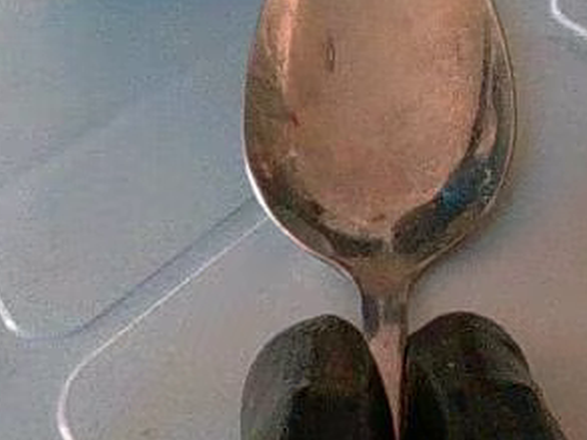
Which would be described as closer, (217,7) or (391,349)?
(391,349)

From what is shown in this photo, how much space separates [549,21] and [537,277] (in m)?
0.054

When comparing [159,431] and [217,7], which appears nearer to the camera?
[159,431]

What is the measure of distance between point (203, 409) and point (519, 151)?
0.206 feet

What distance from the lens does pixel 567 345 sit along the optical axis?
0.109 m

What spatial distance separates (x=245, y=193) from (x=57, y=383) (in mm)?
42

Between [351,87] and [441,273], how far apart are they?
3.3 cm

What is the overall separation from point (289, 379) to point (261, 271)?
0.144 feet

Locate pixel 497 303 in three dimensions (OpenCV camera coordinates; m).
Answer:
(0.029, 0.012, 0.114)

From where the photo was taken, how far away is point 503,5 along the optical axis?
150 mm

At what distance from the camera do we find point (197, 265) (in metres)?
0.127

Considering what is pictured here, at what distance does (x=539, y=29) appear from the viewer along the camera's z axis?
14.5 cm

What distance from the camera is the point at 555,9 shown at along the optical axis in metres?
0.148

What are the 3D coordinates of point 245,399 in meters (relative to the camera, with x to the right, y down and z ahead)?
(-0.006, 0.023, 0.102)

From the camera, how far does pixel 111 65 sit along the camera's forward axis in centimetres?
16.4

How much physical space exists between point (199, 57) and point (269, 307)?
6.0cm

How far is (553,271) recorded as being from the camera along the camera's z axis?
0.115 meters

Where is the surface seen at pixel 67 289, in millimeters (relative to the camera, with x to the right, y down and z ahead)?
(-36, 11, 129)

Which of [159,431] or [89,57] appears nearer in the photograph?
[159,431]

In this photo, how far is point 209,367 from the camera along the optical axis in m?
0.115

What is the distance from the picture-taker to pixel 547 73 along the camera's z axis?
138 millimetres
